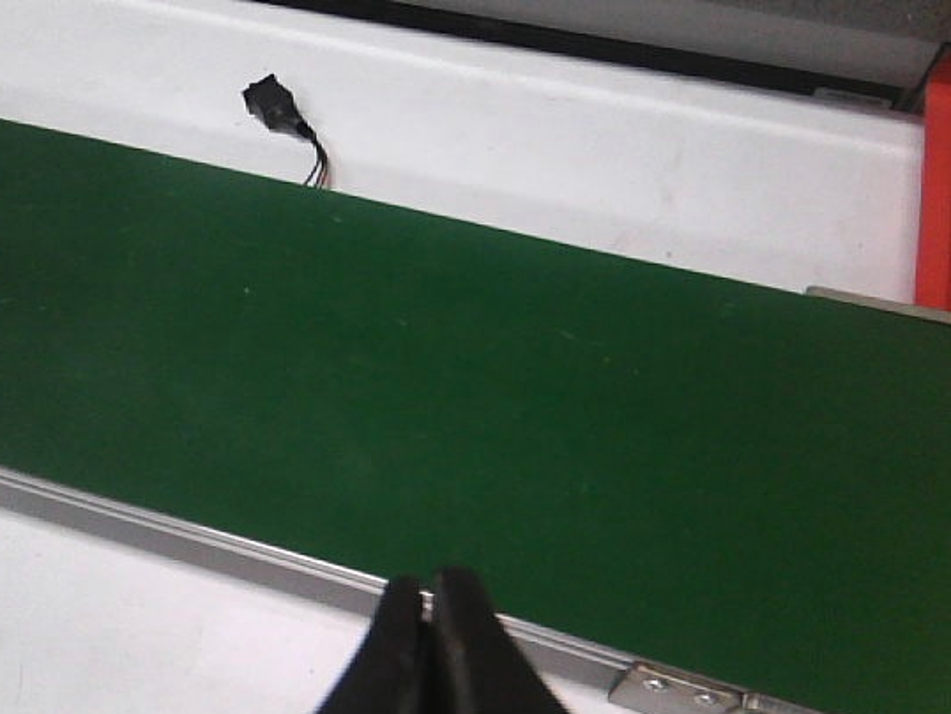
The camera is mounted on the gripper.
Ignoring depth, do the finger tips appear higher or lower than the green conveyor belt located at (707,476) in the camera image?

Lower.

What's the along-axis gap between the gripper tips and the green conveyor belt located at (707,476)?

Around 6.4 inches.

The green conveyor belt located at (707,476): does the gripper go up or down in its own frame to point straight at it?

Down.

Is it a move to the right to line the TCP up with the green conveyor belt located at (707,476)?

Yes.

